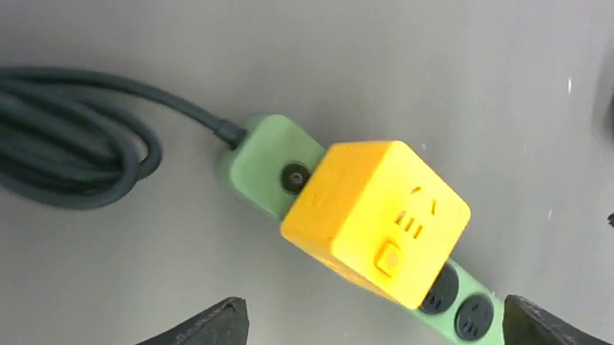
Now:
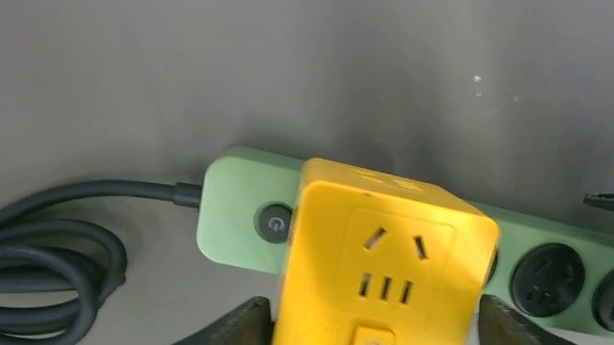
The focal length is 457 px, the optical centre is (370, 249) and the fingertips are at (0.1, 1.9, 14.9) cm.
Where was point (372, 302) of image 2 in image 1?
[399, 229]
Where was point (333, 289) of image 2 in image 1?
[380, 211]
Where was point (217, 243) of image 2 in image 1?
[246, 176]
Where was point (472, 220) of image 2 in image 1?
[460, 202]
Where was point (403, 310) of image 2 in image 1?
[413, 242]
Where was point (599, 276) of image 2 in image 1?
[464, 296]
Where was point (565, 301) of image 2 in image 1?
[443, 307]
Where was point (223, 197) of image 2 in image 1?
[266, 143]
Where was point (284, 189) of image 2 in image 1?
[311, 156]
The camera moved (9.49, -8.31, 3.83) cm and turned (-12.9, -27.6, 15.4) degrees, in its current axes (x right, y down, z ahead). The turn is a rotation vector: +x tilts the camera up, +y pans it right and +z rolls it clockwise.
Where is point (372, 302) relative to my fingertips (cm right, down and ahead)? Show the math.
Same point in image 1: (399, 229)
Lens distortion: small
Corrected for the turn = (399, 229) rotated by (12.9, 27.6, -15.4) degrees = (627, 67)
Shift in x = 627 - 372 = 255 px
Pixels from centre = 627 - 370 = 257 px
Depth = (focal length · move right - pixels from centre · move ahead) / shift = (457 · 9.49 - 257 · 3.83) / 255 = (4336.93 - 984.31) / 255 = 3352.62 / 255 = 13.1 cm
Right of the camera = (x - centre x) · depth / focal length = (372 - 370) · 13.1 / 457 = 0.1 cm
Down from the camera = (y - centre y) · depth / focal length = (302 - 249) · 13.1 / 457 = 1.5 cm
From the fingertips = (right, down, depth) - fingertips = (0.1, 1.5, 13.1) - (0.1, 1.9, 14.9) = (0.0, -0.4, -1.8) cm
Between the fingers? maybe
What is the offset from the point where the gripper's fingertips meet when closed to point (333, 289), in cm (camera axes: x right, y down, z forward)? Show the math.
Same point in image 1: (380, 211)
Lens distortion: small
Corrected for the turn = (380, 211) rotated by (12.9, 27.6, -15.4) degrees = (597, 54)
Shift in x = 597 - 333 = 264 px
Pixels from centre = 597 - 370 = 227 px
Depth = (focal length · move right - pixels from centre · move ahead) / shift = (457 · 9.49 - 227 · 3.83) / 264 = (4336.93 - 869.41) / 264 = 3467.52 / 264 = 13.1 cm
Right of the camera = (x - centre x) · depth / focal length = (333 - 370) · 13.1 / 457 = -1.1 cm
Down from the camera = (y - centre y) · depth / focal length = (289 - 249) · 13.1 / 457 = 1.1 cm
From the fingertips = (right, down, depth) - fingertips = (-1.1, 1.1, 13.1) - (0.1, 1.9, 14.9) = (-1.2, -0.8, -1.8) cm
Between the fingers? no
